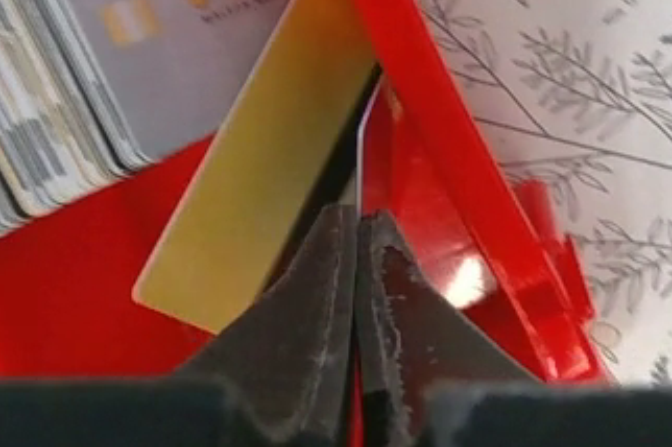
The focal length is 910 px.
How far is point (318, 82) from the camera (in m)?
0.181
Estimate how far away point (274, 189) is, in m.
0.177
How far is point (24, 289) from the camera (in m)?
0.200
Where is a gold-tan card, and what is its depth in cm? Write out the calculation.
Position in the image: (222, 243)
Edge pixels: (226, 123), (320, 174)
Size in the image = √((320 - 226)² + (174 - 123)²) = 107 px
Real size ≈ 2.1 cm
Depth = focal length × real size / size in the image = 910 × 2.1 / 107 = 17.9 cm
